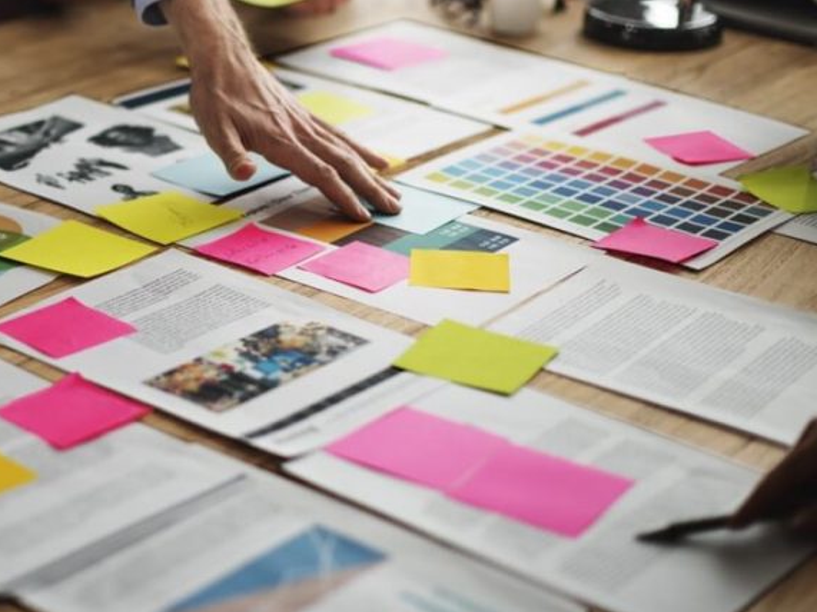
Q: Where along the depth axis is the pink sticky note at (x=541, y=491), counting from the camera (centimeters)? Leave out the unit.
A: 132.7
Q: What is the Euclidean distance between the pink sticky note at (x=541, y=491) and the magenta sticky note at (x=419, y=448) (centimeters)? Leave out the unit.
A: 7.8
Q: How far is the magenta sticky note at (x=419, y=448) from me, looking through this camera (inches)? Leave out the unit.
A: 53.8
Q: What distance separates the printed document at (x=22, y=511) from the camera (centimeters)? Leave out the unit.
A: 130.2
